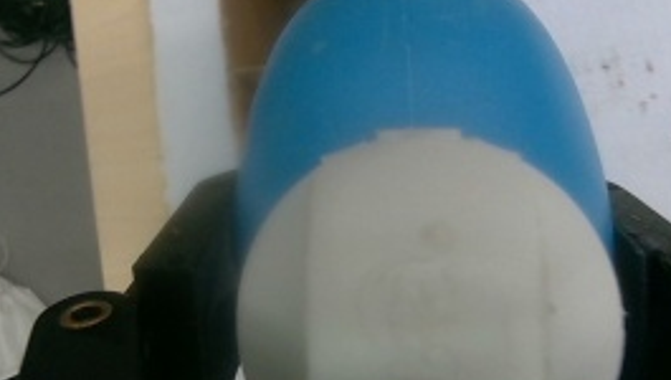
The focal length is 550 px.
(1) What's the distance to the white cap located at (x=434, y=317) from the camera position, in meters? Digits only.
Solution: 0.058
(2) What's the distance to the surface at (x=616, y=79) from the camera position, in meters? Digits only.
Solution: 0.414
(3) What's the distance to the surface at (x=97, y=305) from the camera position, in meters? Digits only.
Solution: 0.076
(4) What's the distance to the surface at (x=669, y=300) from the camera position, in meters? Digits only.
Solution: 0.073
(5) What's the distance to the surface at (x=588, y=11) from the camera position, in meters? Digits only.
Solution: 0.419
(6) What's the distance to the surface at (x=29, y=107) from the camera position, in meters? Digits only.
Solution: 1.287
